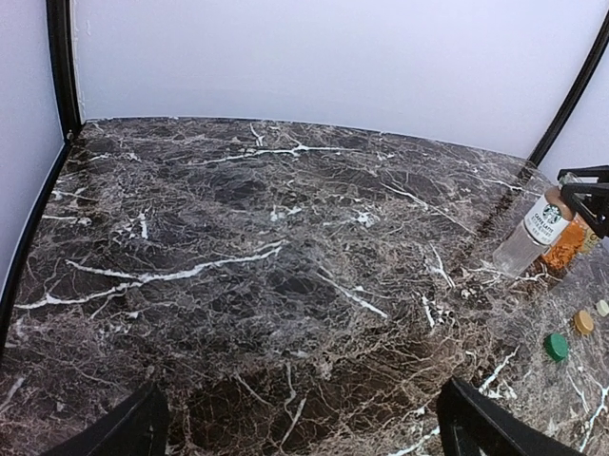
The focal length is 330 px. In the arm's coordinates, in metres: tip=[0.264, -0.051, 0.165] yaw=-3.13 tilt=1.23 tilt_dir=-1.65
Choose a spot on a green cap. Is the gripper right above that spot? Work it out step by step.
Green cap: at (557, 347)
Spot straight below the gripper: (250, 452)
Offset right in the image: about 0.375 m
Offset up in the image: about 0.085 m
Image right, in the arm's axes = (cos(yaw), sin(yaw)) = (cos(-3.13), sin(-3.13)) = (-1.000, -0.012)
Image up, in the arm's axes = (-sin(yaw), cos(yaw)) = (0.012, -1.000)
Move = offset right * image right + offset up * image up = 0.375 * (-1.000, -0.012) + 0.085 * (0.012, -1.000) = (-0.374, -0.090) m
Target = tip + move = (0.264, -0.051) + (-0.374, -0.090) = (-0.110, -0.141) m
Length of the move = sqrt((-0.374)^2 + (-0.090)^2) = 0.385 m
Lined up (within 0.02 m)? 0.385 >= 0.02, so no
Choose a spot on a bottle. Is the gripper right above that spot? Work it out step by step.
Bottle: at (550, 216)
Spot straight below the gripper: (250, 452)
Offset right in the image: about 0.319 m
Offset up in the image: about 0.204 m
Image right, in the arm's axes = (cos(yaw), sin(yaw)) = (cos(-3.13), sin(-3.13)) = (-1.000, -0.012)
Image up, in the arm's axes = (-sin(yaw), cos(yaw)) = (0.012, -1.000)
Move = offset right * image right + offset up * image up = 0.319 * (-1.000, -0.012) + 0.204 * (0.012, -1.000) = (-0.317, -0.208) m
Target = tip + move = (0.264, -0.051) + (-0.317, -0.208) = (-0.053, -0.259) m
Length of the move = sqrt((-0.317)^2 + (-0.208)^2) = 0.379 m
Lined up (within 0.02 m)? 0.379 >= 0.02, so no
